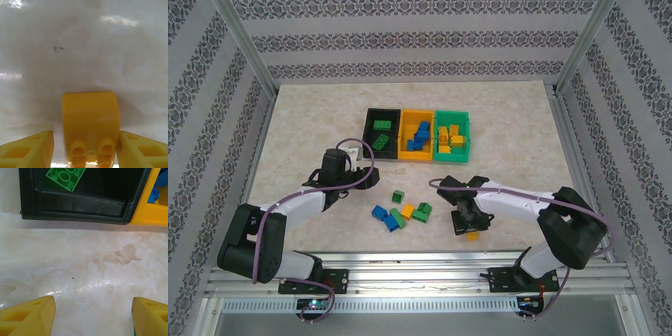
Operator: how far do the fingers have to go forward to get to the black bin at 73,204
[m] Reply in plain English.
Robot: 0.073 m or so.
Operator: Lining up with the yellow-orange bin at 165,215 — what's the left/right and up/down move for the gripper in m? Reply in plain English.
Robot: You'd go 0.100 m right and 0.035 m up.
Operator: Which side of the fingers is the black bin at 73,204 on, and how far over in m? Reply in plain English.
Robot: About 0.020 m left.
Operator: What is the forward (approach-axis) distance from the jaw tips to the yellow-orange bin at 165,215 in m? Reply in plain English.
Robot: Still 0.127 m.
